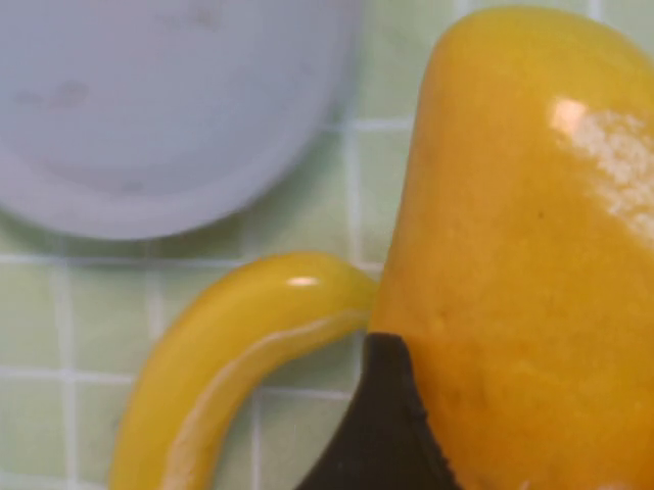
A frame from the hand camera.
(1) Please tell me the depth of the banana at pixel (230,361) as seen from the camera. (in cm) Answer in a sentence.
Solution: From the lens, the banana at pixel (230,361) is about 20.1cm away.
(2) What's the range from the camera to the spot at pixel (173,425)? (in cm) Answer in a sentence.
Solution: The distance from the camera to the spot at pixel (173,425) is 20.6cm.
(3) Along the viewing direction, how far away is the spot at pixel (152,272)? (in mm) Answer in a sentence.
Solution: The camera sees the spot at pixel (152,272) at a depth of 245mm.
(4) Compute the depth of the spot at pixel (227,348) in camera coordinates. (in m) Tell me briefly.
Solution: The spot at pixel (227,348) sits 0.200m from the camera.
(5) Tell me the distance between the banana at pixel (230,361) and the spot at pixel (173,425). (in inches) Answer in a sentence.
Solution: The segment joining the banana at pixel (230,361) and the spot at pixel (173,425) has a length of 1.2in.
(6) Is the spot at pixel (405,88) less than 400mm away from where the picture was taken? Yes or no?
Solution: Yes
